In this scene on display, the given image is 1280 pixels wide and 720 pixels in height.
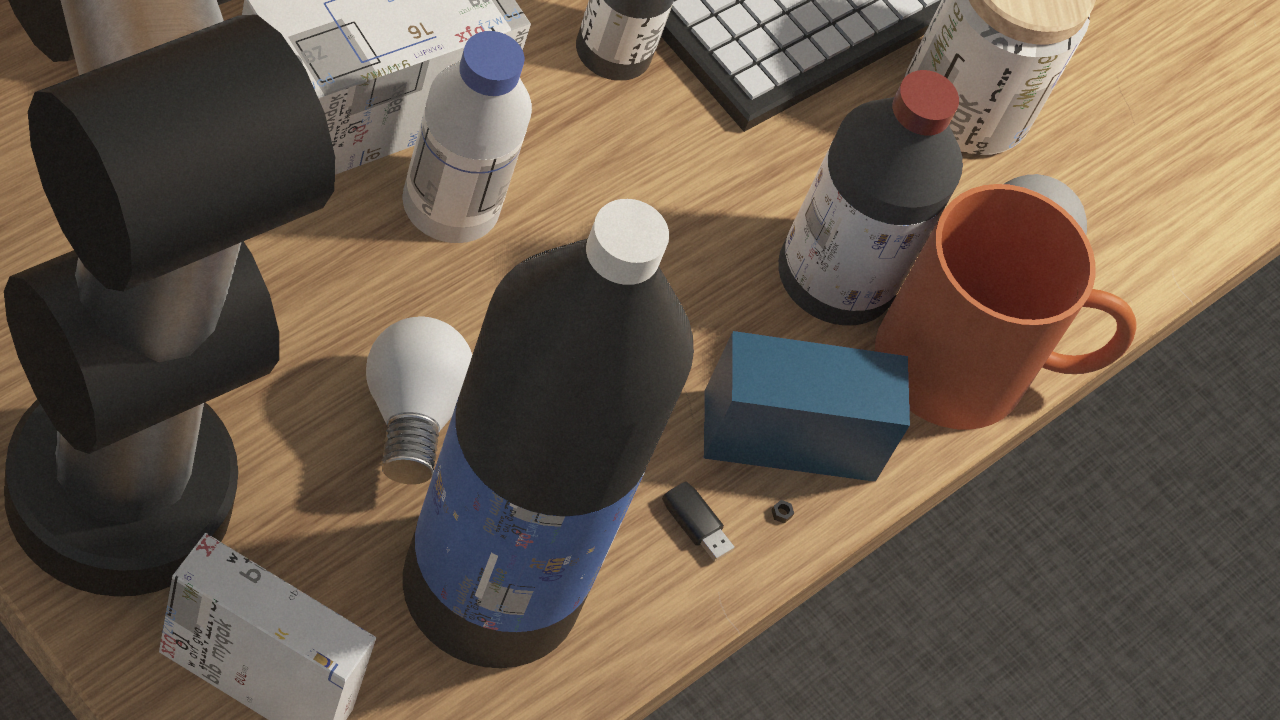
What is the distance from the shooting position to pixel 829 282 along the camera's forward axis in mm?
1439

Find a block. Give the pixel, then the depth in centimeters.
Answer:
(806, 406), 136.5 centimeters

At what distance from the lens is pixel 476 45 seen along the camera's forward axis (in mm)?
1349

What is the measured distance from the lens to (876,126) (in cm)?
136.9

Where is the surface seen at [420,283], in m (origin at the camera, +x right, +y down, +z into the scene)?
(-0.113, -0.039, 1.423)

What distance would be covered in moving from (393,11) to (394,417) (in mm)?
216

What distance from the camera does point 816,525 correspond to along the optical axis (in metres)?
1.400

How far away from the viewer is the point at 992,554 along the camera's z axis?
2527 millimetres

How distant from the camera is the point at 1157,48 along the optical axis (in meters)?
1.621

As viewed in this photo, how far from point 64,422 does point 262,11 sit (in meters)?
0.293

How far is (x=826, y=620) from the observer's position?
8.049ft

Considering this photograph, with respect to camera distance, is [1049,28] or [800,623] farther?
[800,623]

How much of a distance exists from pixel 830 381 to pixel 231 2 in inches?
15.37

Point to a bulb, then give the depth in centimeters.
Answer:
[416,391], 133.7 centimeters

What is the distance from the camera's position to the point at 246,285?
117.2cm

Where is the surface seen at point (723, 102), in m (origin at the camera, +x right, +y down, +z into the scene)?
(0.046, -0.141, 1.521)

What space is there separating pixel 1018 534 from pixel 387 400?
129.9 centimetres
